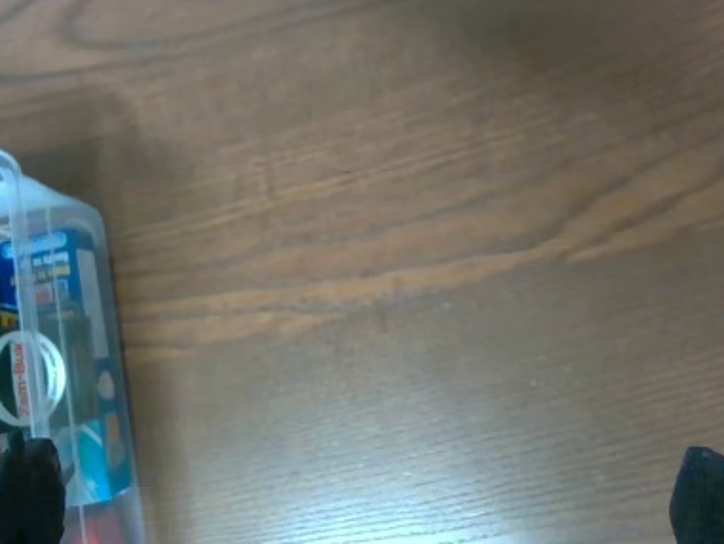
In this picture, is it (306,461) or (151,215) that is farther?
(151,215)

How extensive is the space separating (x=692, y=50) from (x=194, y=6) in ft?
1.07

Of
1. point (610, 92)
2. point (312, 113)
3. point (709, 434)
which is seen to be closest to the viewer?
point (709, 434)

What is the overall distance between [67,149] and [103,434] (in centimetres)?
20.0

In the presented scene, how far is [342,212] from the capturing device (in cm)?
39.6

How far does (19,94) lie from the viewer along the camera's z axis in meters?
0.44

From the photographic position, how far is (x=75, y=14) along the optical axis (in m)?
0.44

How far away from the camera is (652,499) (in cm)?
35.1

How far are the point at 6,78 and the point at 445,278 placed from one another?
13.70 inches

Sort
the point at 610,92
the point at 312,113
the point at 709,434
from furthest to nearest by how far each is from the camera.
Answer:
the point at 312,113
the point at 610,92
the point at 709,434

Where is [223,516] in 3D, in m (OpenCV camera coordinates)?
(-0.088, 0.155, 0.391)

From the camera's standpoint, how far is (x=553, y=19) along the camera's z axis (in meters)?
0.38

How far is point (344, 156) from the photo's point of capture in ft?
1.31

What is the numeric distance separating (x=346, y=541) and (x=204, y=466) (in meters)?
0.10

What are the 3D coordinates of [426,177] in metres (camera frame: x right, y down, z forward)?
(0.041, -0.059, 0.388)

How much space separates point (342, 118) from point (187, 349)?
0.18 m

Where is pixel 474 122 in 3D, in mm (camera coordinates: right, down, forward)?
(71, -94, 387)

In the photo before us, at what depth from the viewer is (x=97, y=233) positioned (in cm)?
41.4

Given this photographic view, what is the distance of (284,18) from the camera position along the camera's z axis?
1.358ft

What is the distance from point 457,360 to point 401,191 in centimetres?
11.1

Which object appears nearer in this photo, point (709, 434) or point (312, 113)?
point (709, 434)

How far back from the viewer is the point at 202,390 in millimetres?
401

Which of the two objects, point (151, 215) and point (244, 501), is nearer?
point (244, 501)
